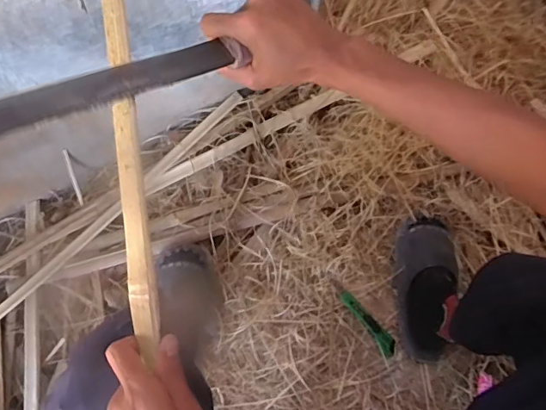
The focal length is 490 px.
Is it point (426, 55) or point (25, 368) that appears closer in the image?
point (25, 368)

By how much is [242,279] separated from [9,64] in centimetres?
56.7

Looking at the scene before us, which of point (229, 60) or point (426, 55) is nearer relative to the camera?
point (229, 60)

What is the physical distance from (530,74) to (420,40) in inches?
9.87

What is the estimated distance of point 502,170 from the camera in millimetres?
427

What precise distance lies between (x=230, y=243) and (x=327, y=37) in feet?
1.936

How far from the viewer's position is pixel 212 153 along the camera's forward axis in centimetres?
104.3

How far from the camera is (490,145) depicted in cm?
42.4

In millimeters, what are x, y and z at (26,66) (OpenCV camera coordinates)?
(-384, -215, 735)

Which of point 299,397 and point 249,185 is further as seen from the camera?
point 249,185

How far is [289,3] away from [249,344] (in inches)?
26.73

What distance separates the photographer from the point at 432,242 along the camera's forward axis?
941 millimetres

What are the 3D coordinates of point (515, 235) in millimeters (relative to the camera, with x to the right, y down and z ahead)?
(460, 58, 955)

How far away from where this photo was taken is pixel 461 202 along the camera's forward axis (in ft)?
3.278

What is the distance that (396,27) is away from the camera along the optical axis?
112.1 centimetres

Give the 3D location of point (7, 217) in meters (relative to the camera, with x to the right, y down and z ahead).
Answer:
(-0.595, 0.028, 1.055)

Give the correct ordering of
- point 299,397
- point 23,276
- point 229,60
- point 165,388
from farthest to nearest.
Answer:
point 23,276 → point 299,397 → point 229,60 → point 165,388

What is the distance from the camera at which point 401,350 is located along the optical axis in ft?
3.146

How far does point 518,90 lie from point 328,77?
0.774 m

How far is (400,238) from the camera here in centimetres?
100.3

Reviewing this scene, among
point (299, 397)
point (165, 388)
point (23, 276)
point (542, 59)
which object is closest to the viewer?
point (165, 388)

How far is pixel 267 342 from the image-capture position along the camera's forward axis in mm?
948

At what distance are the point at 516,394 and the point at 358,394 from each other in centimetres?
34.2
